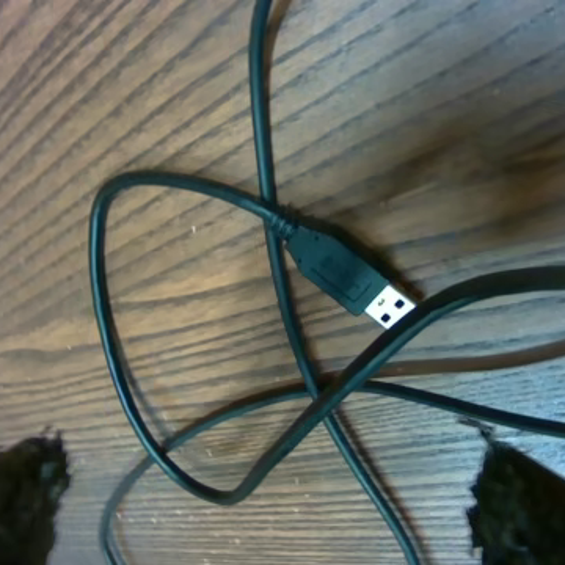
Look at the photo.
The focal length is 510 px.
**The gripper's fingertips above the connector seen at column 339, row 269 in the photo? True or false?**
False

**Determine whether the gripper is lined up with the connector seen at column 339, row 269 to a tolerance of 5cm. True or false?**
True

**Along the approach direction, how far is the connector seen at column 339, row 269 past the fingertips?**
5.7cm

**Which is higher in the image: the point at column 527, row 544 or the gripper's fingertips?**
The gripper's fingertips

